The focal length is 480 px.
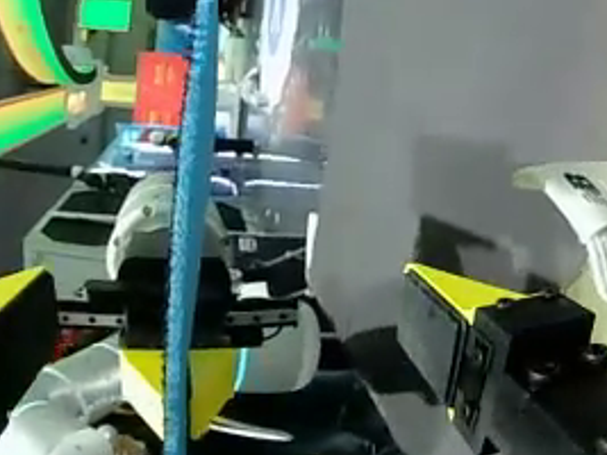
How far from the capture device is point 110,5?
6.620 meters

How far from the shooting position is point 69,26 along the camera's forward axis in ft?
22.045

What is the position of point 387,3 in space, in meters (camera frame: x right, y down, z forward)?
(0.143, -0.347, 0.702)

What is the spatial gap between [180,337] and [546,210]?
353 millimetres

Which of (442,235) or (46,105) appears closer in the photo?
(442,235)

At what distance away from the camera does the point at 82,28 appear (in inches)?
262.89

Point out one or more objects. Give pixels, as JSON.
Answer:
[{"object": "insole", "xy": [198, 151]}]

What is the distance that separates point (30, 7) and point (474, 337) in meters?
8.093

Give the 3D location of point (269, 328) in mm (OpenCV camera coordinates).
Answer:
(-19, 61, 285)

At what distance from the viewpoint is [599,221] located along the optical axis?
0.150 m

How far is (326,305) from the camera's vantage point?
0.973 m

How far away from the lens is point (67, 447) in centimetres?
44.6

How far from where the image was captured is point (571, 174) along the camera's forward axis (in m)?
0.170

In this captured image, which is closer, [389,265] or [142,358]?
[142,358]

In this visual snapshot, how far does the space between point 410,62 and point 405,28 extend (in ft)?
0.184

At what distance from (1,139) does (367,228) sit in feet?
25.953

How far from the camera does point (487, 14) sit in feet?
1.484
